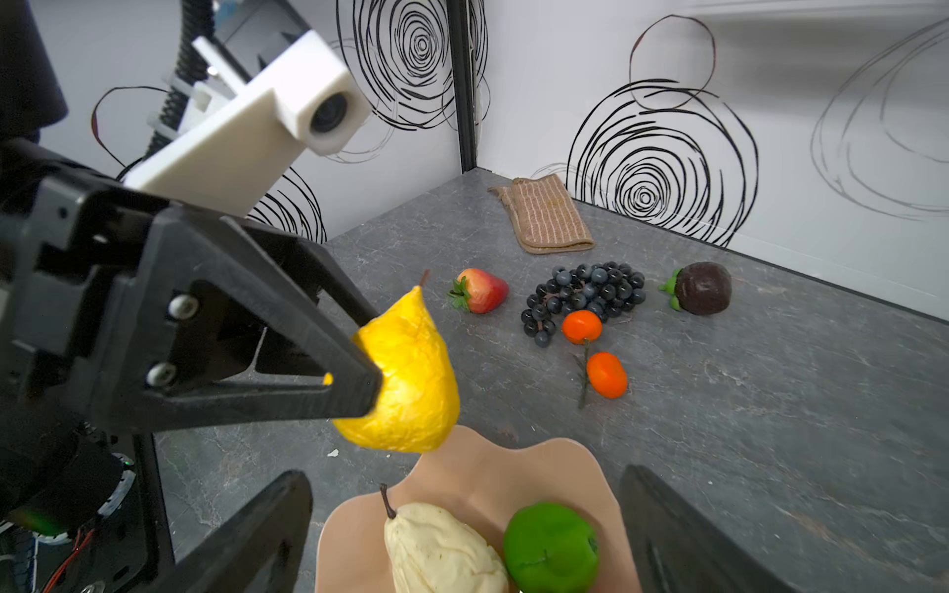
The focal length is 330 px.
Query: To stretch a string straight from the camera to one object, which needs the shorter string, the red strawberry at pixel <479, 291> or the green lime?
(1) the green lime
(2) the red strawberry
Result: (1)
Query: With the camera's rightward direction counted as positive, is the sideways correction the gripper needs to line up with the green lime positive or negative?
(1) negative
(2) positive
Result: (2)
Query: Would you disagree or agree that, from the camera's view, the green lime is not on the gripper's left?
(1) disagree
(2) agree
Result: (2)
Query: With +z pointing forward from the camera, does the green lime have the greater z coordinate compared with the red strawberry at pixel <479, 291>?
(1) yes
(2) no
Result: (2)
